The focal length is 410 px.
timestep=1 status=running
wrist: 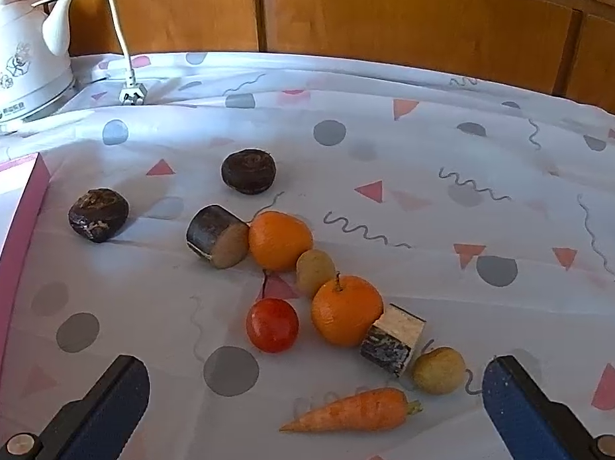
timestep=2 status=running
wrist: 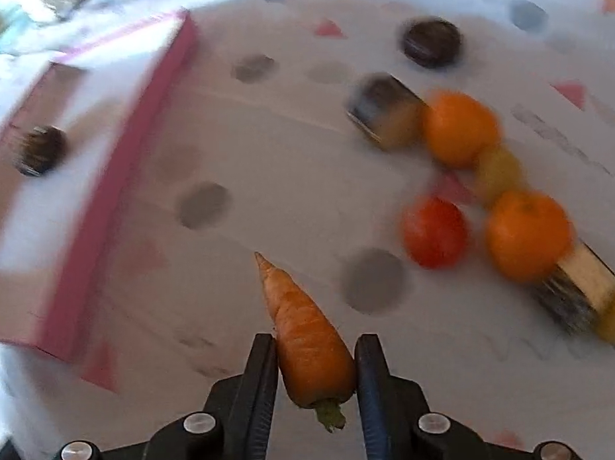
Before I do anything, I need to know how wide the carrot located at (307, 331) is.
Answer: ~1.8 cm
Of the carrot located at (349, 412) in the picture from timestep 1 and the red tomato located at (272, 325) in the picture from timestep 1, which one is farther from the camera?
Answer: the red tomato
